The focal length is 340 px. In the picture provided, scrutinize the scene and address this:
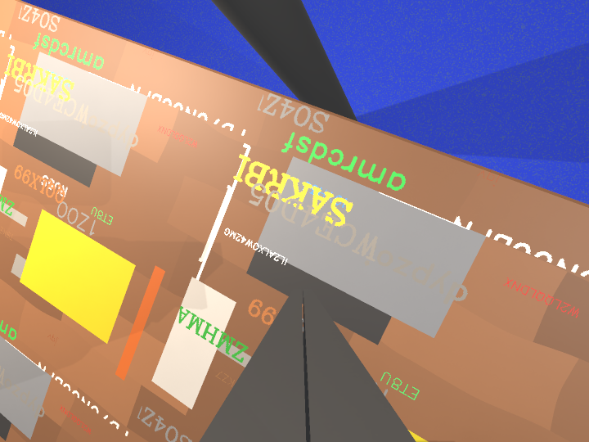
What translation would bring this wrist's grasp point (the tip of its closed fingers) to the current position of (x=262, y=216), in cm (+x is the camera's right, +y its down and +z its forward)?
(-2.5, -3.3, 10.6)

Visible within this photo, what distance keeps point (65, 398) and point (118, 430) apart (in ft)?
0.194

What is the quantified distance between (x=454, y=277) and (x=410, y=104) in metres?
0.968

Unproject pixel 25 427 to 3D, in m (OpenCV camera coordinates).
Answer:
(-0.244, 0.187, 0.306)

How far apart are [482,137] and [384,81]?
13.39 inches

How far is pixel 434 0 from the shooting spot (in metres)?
1.016

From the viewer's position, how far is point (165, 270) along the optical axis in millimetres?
257

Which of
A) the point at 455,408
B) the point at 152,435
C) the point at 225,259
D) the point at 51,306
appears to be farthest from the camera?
the point at 51,306

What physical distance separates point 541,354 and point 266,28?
0.415 m

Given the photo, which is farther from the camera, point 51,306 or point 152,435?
point 51,306

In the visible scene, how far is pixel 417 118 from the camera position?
1.034 meters

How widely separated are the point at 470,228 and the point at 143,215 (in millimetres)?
230

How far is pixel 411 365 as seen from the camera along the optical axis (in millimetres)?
204

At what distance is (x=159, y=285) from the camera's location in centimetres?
25.9

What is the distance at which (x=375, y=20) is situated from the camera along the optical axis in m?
1.069

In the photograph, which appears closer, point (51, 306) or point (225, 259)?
point (225, 259)

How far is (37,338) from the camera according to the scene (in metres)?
0.300

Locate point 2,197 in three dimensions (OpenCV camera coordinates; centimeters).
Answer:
(-27.0, -2.2, 31.1)

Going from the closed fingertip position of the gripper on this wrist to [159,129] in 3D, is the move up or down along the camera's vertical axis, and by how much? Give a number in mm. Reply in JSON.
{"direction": "up", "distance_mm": 100}

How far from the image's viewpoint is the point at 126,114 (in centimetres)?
26.7

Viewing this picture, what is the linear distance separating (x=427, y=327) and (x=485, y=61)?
104.9 cm

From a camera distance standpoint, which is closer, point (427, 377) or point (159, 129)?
point (427, 377)

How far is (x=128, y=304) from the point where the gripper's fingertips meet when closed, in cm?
20.0

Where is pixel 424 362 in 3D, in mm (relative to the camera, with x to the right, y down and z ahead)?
(78, 84, 202)

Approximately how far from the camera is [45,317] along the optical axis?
0.973 ft

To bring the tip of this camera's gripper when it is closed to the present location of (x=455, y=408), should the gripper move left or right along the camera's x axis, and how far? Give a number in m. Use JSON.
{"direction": "right", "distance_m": 0.091}

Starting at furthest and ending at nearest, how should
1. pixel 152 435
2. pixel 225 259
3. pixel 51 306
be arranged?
pixel 51 306, pixel 152 435, pixel 225 259
